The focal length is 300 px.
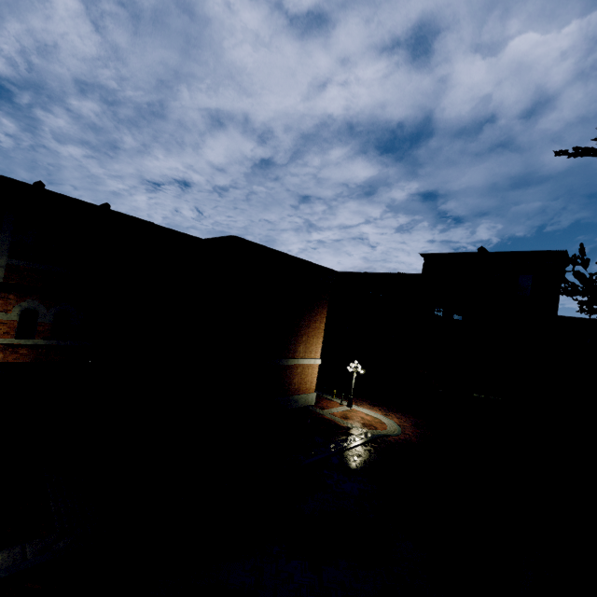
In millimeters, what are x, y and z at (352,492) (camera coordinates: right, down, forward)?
(2197, 7928, 12227)

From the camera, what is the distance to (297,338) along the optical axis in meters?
21.2

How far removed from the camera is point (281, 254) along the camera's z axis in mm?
19141

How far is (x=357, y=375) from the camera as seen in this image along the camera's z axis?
34.0m

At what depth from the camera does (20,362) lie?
10867 millimetres

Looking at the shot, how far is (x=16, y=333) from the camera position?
10898 mm

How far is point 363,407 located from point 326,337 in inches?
652

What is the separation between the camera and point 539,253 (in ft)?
82.0

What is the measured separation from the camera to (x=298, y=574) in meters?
8.00

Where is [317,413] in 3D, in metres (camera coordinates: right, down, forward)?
(1.34, 8.06, 20.89)

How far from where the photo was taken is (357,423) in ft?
66.4

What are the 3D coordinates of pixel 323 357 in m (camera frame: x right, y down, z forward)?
(3.49, 8.35, 42.09)

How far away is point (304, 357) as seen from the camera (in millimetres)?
21891

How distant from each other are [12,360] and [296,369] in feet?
49.0
